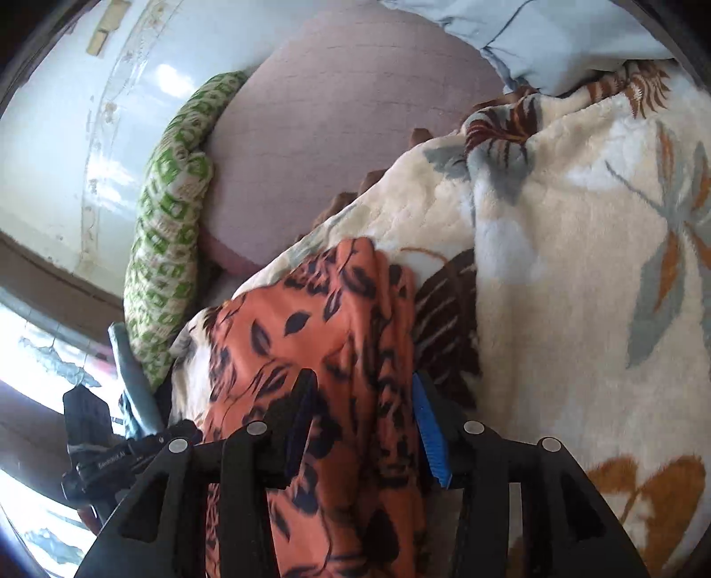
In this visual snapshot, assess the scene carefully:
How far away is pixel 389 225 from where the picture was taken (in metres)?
0.224

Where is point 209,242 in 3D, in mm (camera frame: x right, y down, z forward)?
(-247, -101, 391)

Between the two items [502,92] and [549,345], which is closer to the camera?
[549,345]

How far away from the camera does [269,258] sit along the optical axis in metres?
0.399

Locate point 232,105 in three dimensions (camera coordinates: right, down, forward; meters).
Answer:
(-0.188, -0.291, 0.290)

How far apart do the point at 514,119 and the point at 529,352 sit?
0.597 ft

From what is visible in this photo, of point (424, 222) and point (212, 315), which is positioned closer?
point (424, 222)

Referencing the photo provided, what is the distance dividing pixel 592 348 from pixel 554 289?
0.126 feet

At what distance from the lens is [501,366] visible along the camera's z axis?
0.125m

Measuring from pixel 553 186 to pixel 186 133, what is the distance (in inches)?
15.87

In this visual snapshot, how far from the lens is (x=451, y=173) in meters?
0.184

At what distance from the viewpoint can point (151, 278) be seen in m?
0.349

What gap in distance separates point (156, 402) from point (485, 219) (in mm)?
723

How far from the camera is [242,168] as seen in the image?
11.98 inches

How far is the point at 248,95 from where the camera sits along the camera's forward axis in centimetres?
26.8

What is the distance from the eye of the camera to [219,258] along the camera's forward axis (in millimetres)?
425

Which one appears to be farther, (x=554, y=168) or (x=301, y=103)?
(x=301, y=103)
